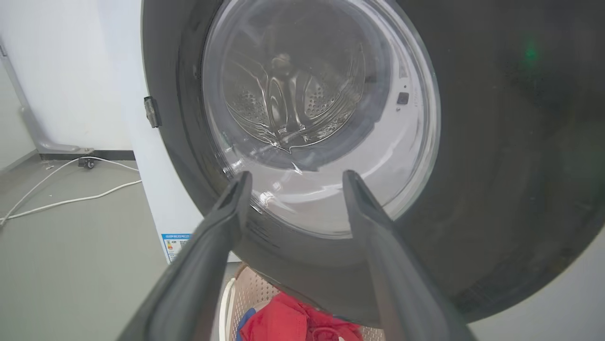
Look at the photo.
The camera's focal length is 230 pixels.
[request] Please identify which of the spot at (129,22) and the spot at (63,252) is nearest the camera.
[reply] spot at (129,22)
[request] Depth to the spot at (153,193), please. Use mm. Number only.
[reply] 470
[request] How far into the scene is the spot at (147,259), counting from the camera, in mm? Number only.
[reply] 630
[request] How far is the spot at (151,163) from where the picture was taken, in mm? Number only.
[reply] 434
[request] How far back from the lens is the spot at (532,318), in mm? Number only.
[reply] 575
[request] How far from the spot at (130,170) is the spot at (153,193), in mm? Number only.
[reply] 658
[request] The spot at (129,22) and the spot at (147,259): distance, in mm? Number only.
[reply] 587
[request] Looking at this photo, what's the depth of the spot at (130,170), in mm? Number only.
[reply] 973
